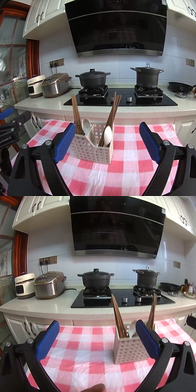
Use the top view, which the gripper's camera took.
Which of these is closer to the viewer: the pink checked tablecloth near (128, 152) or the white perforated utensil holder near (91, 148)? the white perforated utensil holder
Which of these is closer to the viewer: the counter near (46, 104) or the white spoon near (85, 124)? the white spoon
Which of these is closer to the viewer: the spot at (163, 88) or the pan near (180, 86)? the pan near (180, 86)
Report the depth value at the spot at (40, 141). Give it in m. 0.403 m
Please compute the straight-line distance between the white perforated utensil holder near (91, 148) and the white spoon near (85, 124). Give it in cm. 8.2 cm
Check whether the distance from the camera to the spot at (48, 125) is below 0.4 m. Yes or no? no
